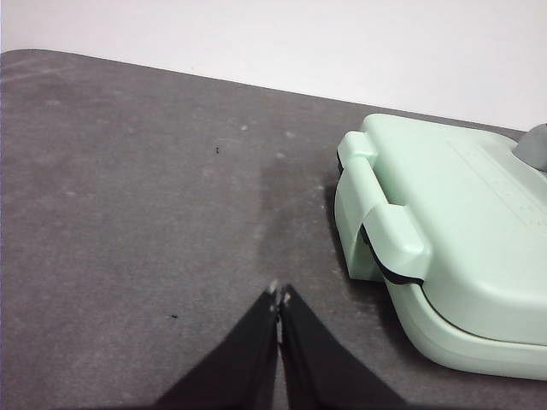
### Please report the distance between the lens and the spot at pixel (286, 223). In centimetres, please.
around 35.5 cm

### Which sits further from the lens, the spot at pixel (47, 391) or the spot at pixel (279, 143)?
the spot at pixel (279, 143)

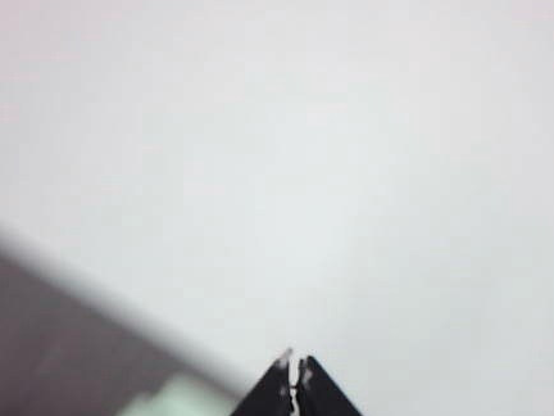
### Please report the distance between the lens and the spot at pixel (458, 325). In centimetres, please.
around 83.1 cm

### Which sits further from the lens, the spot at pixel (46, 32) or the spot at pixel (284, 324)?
the spot at pixel (284, 324)

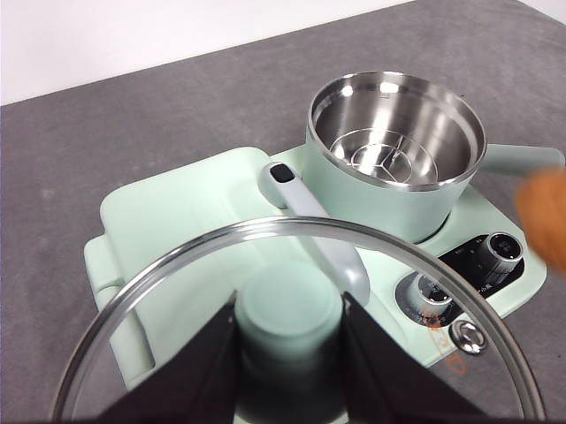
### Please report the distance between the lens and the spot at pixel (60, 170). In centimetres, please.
around 49.3 cm

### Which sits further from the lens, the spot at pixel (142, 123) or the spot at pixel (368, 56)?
the spot at pixel (368, 56)

